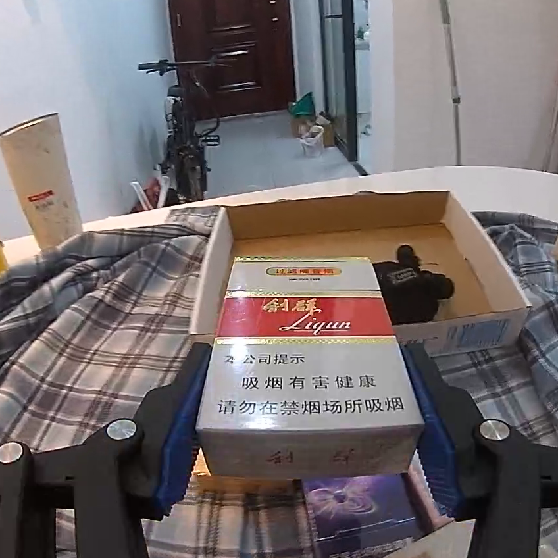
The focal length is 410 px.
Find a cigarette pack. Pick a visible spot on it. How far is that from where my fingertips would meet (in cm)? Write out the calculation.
Where the fingertips would meet: at (306, 351), depth ≈ 13.1 cm
Cigarette pack: at (309, 394), depth ≈ 9.7 cm
Forward = object depth - fingertip depth = 9.7 - 13.1 = -3.4 cm
Right of the fingertips ≈ 0.1 cm
Down from the fingertips ≈ 0.2 cm
Straight-line distance = √(forward² + right² + down²) = √((-3.4)² + 0.1² + 0.2²) = 3.4 cm
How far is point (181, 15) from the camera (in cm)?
339.5
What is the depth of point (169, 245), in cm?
39.6
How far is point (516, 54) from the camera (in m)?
1.463
